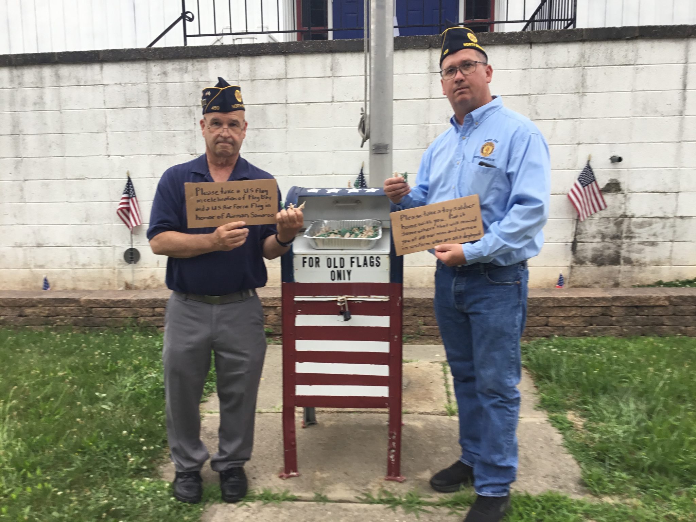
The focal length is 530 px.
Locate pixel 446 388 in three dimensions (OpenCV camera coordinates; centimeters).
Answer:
(75, 97, 399)

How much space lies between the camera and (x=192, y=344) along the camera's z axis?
2553 millimetres

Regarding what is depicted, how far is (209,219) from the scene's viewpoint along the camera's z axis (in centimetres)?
241

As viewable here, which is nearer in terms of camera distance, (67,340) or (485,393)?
(485,393)

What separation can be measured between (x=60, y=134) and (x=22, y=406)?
131 inches

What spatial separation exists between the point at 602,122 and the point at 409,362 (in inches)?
121

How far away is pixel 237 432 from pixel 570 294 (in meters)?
3.59

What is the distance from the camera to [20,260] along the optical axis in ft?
19.2

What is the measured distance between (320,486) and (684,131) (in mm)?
4858

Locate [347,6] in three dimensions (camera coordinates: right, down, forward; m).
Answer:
(-0.01, -3.54, 7.31)

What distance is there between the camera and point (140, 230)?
574cm

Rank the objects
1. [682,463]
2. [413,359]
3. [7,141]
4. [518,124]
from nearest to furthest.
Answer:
1. [518,124]
2. [682,463]
3. [413,359]
4. [7,141]

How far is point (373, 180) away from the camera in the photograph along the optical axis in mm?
3619

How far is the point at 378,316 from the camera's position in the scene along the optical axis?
2.78 m

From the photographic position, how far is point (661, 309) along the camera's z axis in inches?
193

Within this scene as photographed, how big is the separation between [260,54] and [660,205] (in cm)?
431

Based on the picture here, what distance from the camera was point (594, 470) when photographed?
2.78 meters

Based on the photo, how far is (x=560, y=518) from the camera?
2.44 m

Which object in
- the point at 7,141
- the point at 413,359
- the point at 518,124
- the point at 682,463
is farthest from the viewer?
the point at 7,141

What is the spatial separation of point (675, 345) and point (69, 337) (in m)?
5.51

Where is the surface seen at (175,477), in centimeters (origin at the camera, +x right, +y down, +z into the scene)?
(-92, 115, 279)

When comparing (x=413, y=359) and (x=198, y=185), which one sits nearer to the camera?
(x=198, y=185)

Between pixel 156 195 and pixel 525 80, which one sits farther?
pixel 525 80
